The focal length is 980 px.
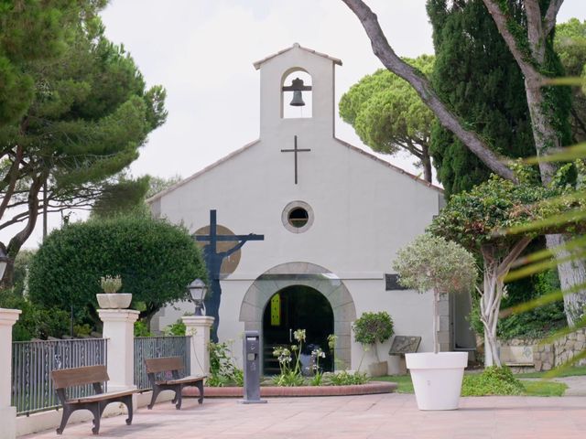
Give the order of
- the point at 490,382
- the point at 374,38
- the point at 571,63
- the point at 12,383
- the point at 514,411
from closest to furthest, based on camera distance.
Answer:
the point at 12,383, the point at 514,411, the point at 490,382, the point at 374,38, the point at 571,63

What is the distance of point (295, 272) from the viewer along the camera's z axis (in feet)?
80.6

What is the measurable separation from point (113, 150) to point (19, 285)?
486 centimetres

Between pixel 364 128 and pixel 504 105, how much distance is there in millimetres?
15354

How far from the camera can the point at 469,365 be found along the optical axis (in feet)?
79.8

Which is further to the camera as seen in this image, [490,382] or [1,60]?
[490,382]

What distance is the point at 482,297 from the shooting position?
646 inches

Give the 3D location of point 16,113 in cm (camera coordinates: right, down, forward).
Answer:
(-378, -145, 1341)

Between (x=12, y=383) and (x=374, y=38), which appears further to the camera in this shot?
(x=374, y=38)

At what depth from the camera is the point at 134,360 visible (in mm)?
14570

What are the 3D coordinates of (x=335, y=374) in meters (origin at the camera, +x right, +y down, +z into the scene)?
(0.77, 2.80, 17.70)

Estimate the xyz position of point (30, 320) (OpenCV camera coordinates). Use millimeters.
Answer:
(-5381, 2076, 20094)

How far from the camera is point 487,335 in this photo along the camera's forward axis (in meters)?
16.1

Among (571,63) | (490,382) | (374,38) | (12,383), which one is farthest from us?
(571,63)

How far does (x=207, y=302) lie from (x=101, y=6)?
7.56 metres

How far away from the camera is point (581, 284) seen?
1035 mm

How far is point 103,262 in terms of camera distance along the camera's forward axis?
74.2 ft

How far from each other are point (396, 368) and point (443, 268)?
31.2 feet

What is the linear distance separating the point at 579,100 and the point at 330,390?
59.1 feet

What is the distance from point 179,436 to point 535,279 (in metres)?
15.1

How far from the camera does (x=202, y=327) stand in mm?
18297

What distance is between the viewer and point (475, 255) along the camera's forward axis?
67.8 feet

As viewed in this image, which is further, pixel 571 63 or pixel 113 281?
pixel 571 63
